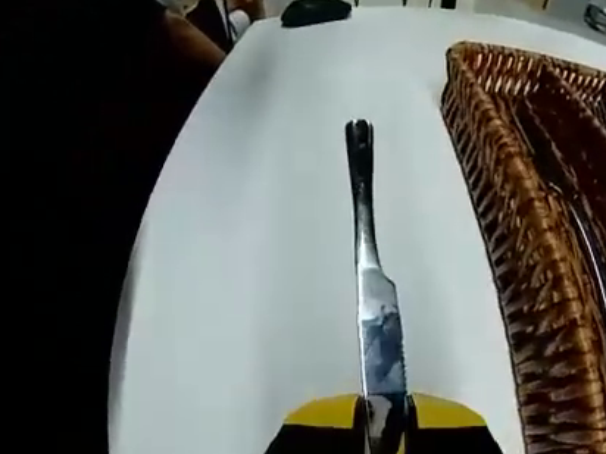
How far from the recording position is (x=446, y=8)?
529mm

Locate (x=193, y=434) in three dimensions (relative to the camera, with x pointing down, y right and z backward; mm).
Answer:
(99, -63, -125)

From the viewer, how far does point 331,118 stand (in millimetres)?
226

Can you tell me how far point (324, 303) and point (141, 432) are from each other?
0.431 ft

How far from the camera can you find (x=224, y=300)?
16.2 cm

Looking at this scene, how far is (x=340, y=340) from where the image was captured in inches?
5.38

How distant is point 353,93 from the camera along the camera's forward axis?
0.24 m

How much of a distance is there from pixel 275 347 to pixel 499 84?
24.9 centimetres

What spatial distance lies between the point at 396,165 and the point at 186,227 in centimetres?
14.1

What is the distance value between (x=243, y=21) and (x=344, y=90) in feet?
2.28

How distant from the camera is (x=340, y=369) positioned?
0.13 m

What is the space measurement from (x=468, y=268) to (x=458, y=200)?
44mm

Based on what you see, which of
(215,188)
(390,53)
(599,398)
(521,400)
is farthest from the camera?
(390,53)

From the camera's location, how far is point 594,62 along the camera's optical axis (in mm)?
261

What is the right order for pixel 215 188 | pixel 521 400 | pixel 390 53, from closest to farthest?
pixel 521 400 < pixel 215 188 < pixel 390 53

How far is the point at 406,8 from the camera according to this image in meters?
0.38

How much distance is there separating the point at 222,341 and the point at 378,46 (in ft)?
1.04

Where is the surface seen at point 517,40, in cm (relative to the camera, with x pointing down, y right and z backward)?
(-27.0, 26.5, -29.2)

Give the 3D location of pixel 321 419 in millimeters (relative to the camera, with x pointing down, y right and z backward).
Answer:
(61, 3, -86)

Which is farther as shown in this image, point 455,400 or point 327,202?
point 327,202

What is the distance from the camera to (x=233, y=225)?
0.19 m

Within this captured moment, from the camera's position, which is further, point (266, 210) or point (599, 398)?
point (266, 210)
